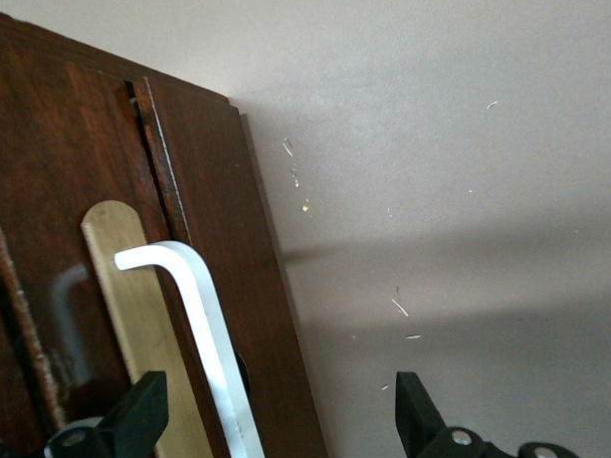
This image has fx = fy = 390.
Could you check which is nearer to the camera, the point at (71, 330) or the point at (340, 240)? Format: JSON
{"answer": "point at (71, 330)"}
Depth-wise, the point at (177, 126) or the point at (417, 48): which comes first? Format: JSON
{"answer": "point at (177, 126)"}
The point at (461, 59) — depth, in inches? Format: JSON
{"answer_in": 9.6}
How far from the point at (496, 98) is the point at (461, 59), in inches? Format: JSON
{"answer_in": 1.3}
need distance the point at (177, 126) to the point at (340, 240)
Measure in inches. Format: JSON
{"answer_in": 5.5}
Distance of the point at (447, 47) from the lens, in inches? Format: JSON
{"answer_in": 9.7}
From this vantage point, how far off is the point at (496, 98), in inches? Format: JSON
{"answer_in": 9.5}
